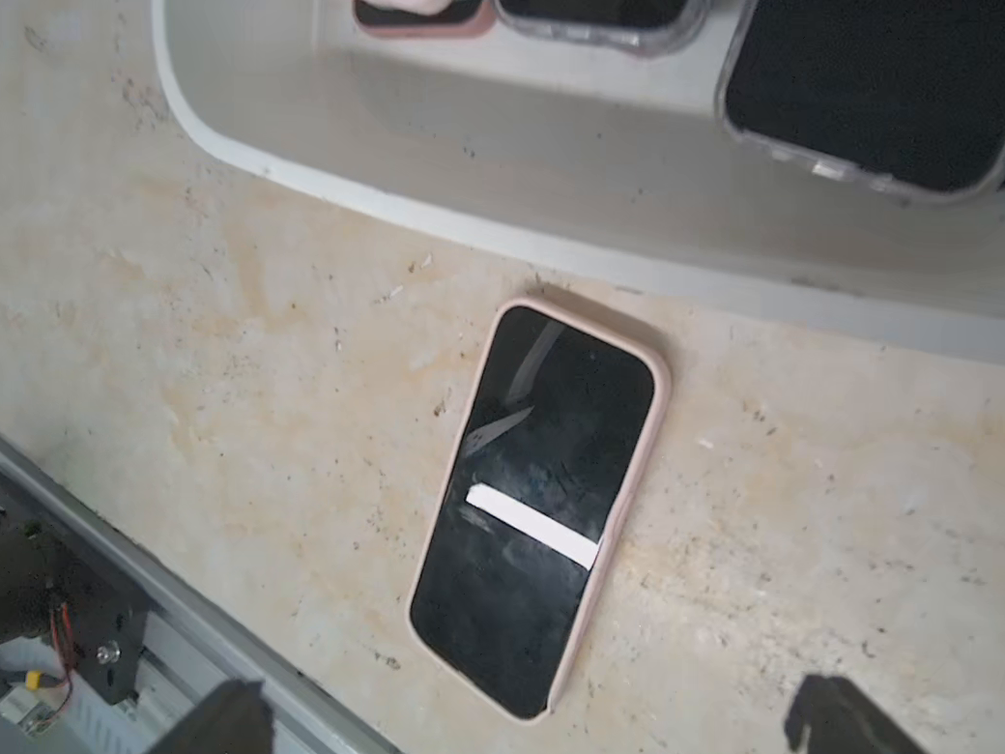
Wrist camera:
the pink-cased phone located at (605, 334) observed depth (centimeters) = 23.8
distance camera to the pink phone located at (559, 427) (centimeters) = 24.8
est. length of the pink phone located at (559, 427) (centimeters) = 15.0
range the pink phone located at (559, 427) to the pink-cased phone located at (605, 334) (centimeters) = 3.8
